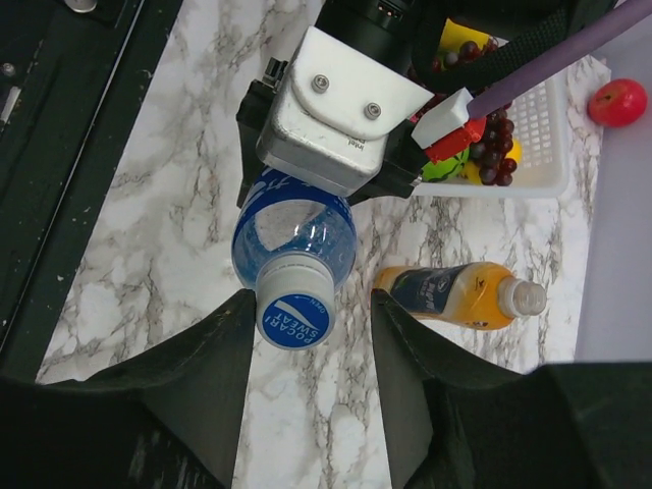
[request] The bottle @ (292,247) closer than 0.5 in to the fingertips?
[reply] No.
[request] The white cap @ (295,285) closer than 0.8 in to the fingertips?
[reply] Yes.
